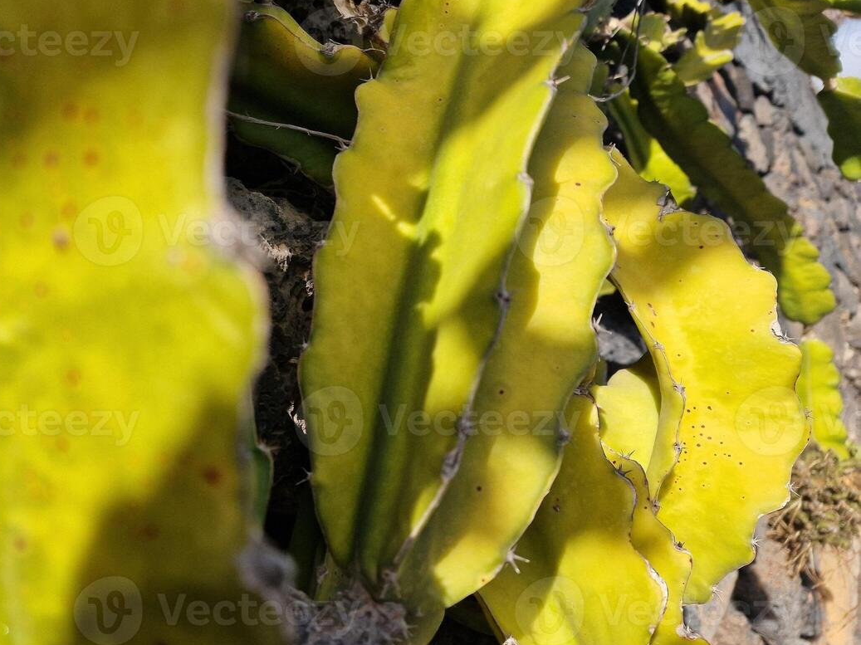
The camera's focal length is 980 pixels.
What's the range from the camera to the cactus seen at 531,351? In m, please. 0.437
